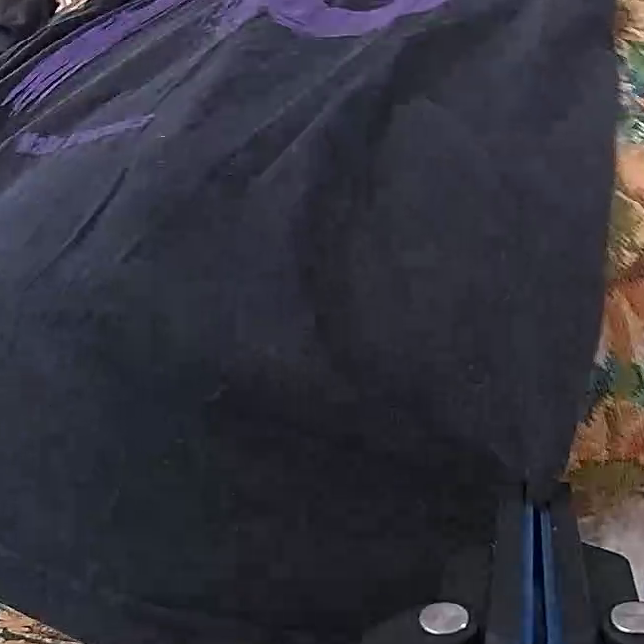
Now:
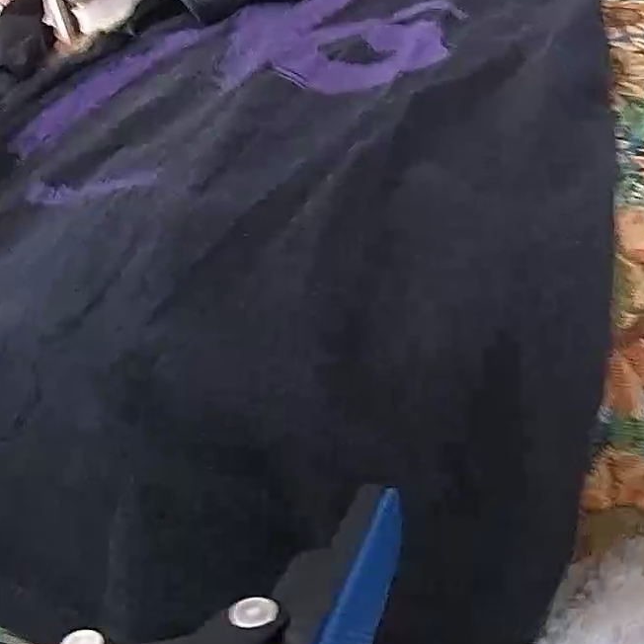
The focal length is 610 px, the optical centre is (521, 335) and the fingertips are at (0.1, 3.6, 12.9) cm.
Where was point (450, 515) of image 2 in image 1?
[432, 464]
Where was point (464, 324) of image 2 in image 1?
[455, 261]
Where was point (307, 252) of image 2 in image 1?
[294, 189]
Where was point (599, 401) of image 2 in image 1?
[596, 344]
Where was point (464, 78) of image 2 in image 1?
[464, 22]
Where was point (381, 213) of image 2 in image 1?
[373, 151]
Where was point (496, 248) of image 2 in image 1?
[491, 185]
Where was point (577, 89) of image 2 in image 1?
[581, 33]
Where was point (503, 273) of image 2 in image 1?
[498, 209]
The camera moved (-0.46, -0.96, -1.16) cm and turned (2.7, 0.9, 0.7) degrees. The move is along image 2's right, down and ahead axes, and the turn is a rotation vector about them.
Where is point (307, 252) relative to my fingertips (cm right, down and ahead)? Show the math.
Same point in image 1: (294, 189)
Lens distortion: too large to triangulate
Depth by eye ~ 18.8 cm
Right of the camera ~ -6.9 cm
Down from the camera ~ -2.7 cm
From the fingertips = (right, down, depth) - fingertips = (-6.9, -2.7, 18.8) - (0.1, 3.6, 12.9) = (-7.0, -6.3, 5.9) cm
Would closing now pinch that exact spot? no
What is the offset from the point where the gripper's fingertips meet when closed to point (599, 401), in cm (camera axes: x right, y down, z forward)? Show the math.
Same point in image 1: (596, 344)
Lens distortion: small
Without the rotation = (596, 344) rotated by (-2.7, -0.9, -0.7) degrees = (587, 372)
Parallax in y = 372 - 401 = -29 px
Pixels from centre = 372 - 335 = 37 px
Depth = (focal length * move down - pixels from centre * move ahead) / parallax = (610 * (-0.96) - 37 * (-1.16)) / (-29) = (-585.6 - (-42.92)) / (-29) = -542.68 / (-29) = 18.7 cm
Right of the camera = (x - centre x) * depth / focal length = (599 - 521) * 18.7 / 610 = 2.4 cm
Down from the camera = (y - centre y) * depth / focal length = (401 - 335) * 18.7 / 610 = 2.0 cm
From the fingertips = (right, down, depth) - fingertips = (2.4, 2.0, 18.7) - (0.1, 3.6, 12.9) = (2.3, -1.6, 5.8) cm
Would closing now pinch that exact spot? no
